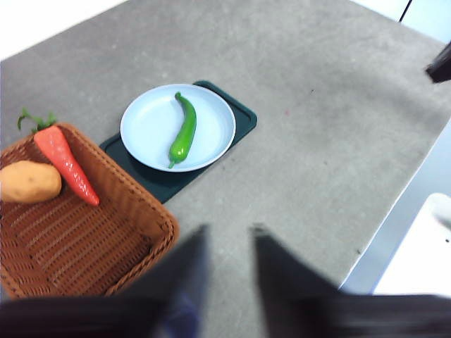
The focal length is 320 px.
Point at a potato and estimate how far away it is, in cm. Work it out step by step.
Position in the image: (27, 181)
Edge pixels: (30, 161), (30, 203)
Span in pixels = 203 − 161 = 42 px
True span ≈ 5.9 cm
Distance = focal length × true span / span in pixels = 320 × 5.9 / 42 = 45.0 cm
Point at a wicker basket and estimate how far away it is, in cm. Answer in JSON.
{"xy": [66, 246], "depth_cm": 45.4}
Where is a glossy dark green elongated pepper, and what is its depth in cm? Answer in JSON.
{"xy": [182, 144], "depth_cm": 55.1}
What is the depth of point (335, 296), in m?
0.058
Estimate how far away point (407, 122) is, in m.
0.635
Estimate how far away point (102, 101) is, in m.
0.632
